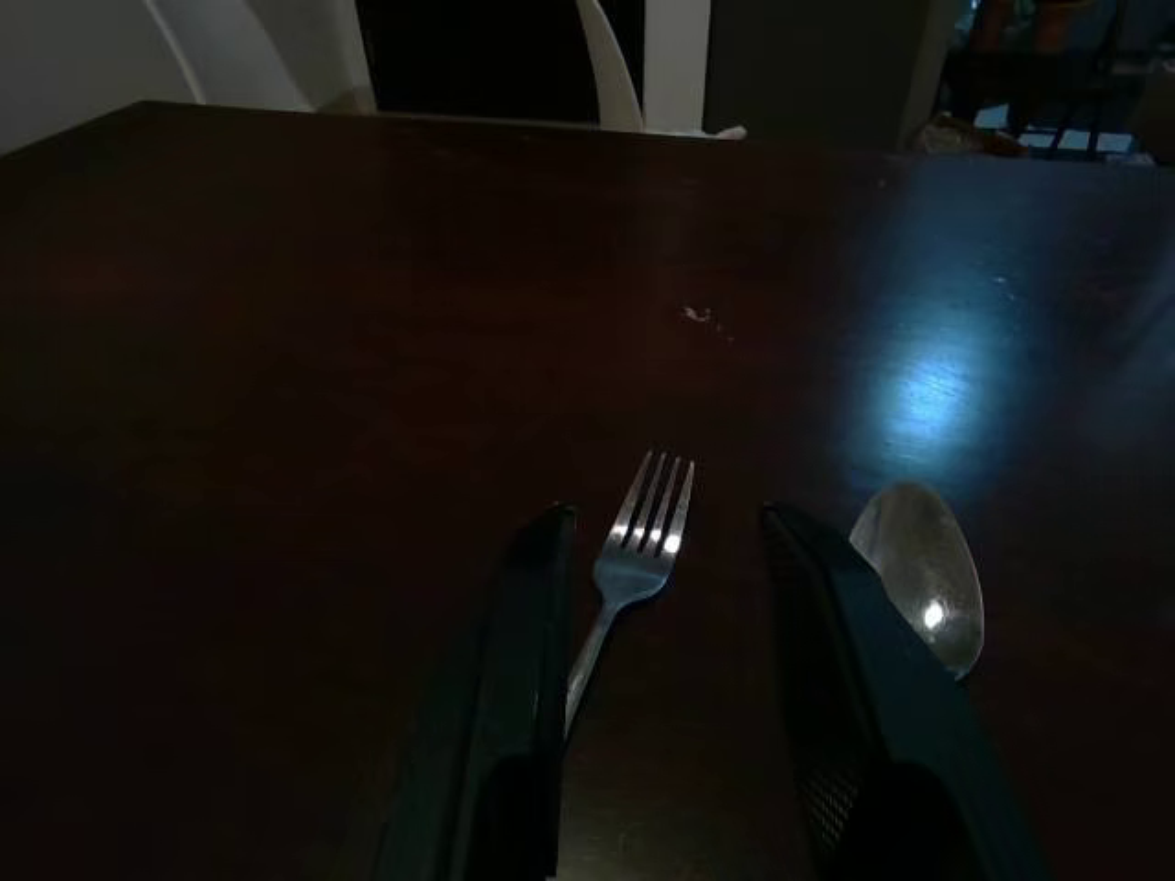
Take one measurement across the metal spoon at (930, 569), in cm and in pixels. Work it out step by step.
Real span: about 5.6 cm
Endpoints: (878, 493), (981, 644)
Span in the image = sqrt((981 - 878)^2 + (644 - 493)^2) = 183 px
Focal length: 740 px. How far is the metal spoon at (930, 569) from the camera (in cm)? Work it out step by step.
Depth = focal length * real span / span in the image = 740 * 5.6 / 183 = 22.6 cm
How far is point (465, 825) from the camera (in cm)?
6.1
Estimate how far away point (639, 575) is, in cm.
24.7
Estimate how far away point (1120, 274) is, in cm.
40.3
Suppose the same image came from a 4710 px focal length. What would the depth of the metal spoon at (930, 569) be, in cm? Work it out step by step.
Depth = focal length * real span / span in the image = 4710 * 5.6 / 183 = 144.1 cm
